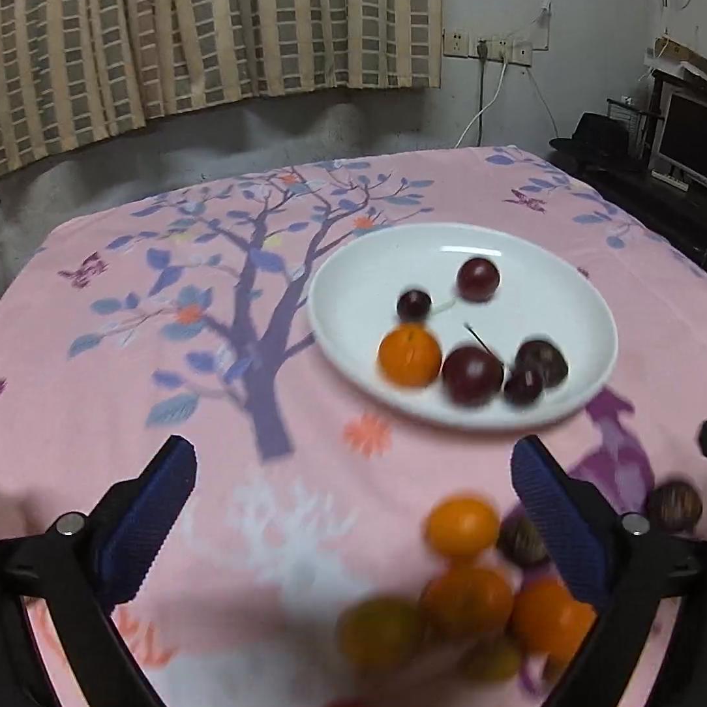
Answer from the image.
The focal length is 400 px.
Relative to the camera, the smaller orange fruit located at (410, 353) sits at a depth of 0.26 meters.
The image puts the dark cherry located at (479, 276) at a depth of 0.33 meters.
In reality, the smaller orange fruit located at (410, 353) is 0.04 meters wide.
